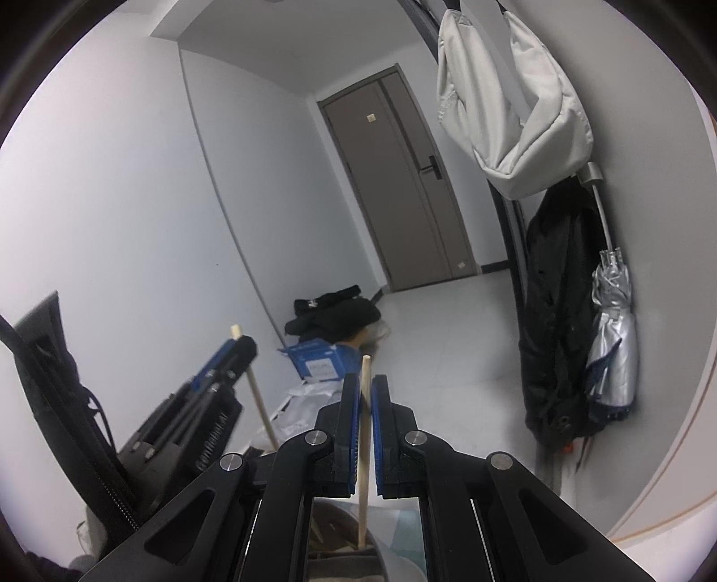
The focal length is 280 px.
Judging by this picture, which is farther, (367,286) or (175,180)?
(367,286)

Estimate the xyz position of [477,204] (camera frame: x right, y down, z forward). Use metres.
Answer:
(0.909, -0.868, 2.007)

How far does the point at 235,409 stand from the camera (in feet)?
0.392

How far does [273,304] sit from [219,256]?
390 millimetres

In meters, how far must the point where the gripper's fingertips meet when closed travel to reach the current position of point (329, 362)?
1.263

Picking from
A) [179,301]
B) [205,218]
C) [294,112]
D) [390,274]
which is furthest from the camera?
[390,274]

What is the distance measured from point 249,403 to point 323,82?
264.5cm

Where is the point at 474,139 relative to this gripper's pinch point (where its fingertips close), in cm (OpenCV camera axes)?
(13.2, -24.6, 14.4)

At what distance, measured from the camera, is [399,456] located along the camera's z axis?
0.074 metres

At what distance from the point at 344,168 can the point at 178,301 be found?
6.261 ft

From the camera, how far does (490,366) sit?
1.131 m

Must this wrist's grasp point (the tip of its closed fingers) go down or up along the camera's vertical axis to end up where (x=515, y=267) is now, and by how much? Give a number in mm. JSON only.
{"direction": "up", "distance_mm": 172}

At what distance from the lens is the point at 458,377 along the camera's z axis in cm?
115.8

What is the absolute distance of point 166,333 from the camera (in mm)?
851

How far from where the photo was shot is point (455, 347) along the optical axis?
4.558 feet

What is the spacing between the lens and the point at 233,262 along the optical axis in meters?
1.203

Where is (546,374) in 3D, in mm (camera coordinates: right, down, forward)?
(266, 95, 339)

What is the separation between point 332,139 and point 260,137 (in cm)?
89.5

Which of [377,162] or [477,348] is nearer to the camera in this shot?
[477,348]

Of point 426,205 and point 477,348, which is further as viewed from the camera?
point 426,205

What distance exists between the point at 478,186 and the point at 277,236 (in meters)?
1.583

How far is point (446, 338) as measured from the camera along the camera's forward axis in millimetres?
1508

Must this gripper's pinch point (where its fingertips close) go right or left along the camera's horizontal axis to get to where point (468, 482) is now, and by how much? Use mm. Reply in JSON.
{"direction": "right", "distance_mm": 27}

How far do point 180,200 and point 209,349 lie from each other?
677 millimetres

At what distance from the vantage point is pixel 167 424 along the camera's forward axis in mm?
133

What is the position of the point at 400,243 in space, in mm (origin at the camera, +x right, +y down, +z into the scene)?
(307, -605, 2438)

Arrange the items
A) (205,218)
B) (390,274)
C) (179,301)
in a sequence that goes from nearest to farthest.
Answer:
(179,301) → (205,218) → (390,274)
